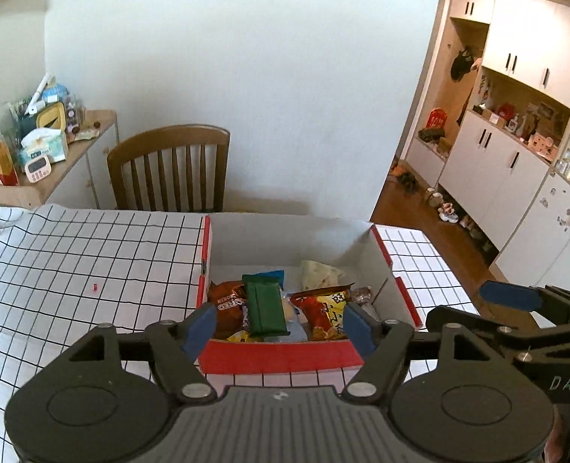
Q1. Depth reading at point (502, 189) in m?
A1. Approximately 1.681m

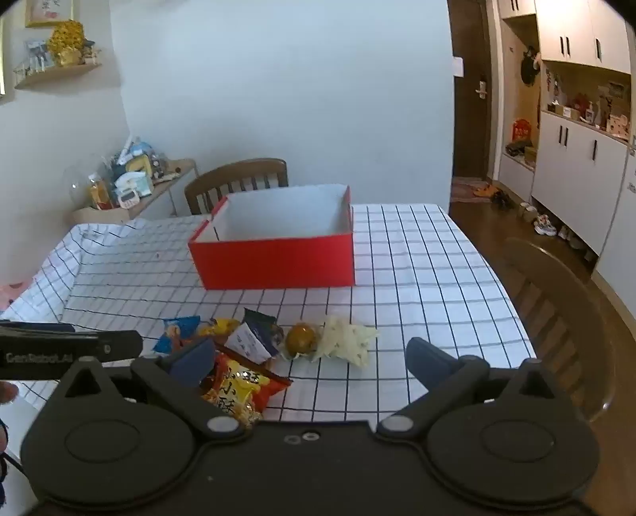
Q2. Depth reading at point (156, 284) in m?
A2. Approximately 0.575m

